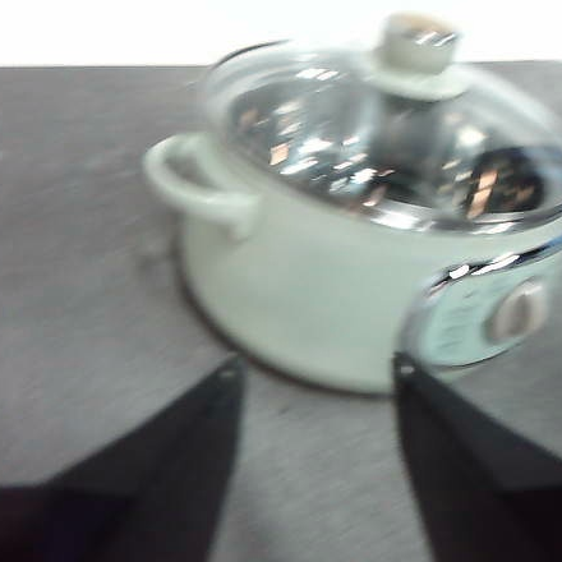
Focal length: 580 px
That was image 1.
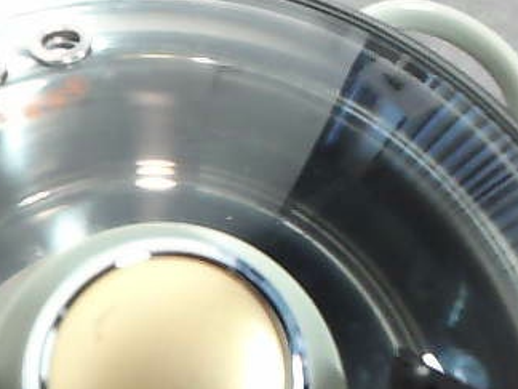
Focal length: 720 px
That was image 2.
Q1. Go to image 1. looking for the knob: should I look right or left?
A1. right

